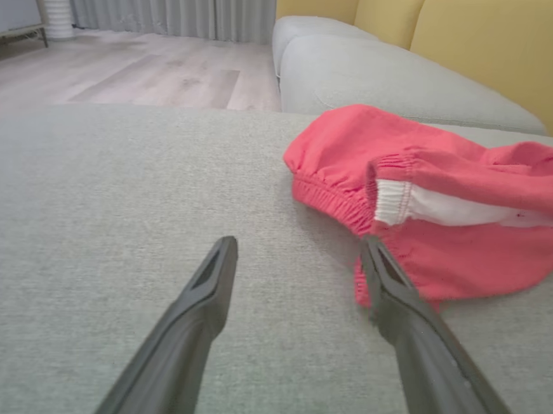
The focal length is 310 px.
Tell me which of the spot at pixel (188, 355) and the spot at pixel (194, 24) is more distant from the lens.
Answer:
spot at pixel (194, 24)
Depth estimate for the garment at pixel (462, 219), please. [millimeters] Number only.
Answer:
157
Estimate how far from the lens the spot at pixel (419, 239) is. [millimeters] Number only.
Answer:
158
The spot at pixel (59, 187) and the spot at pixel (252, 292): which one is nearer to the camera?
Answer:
spot at pixel (252, 292)
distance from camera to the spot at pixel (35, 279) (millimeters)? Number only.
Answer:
171
